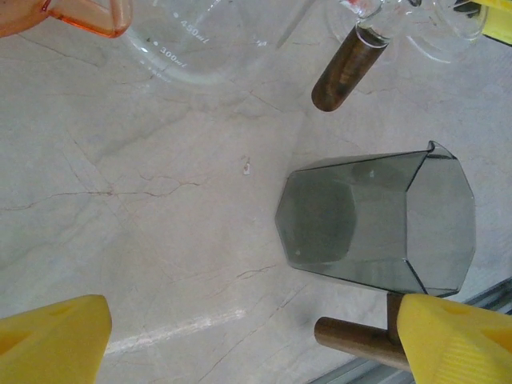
Q1. If the gripper moves to the left, does it get farther from the measuring carafe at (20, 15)?
A1. Nope.

Q2. Would moving right or moving left take the gripper toward the wooden handle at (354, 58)?
A2. right

Q3. Would the fingertips go beyond being level with the wooden handle if the gripper moved 20 cm the way it points?
A3. Yep.

Q4. Should the gripper move down or up in the image to line up with the wooden handle?
A4. up

Q5. In the direction the gripper is pointing, would moving 5.6 cm take the fingertips beyond the measuring carafe?
A5. Nope.

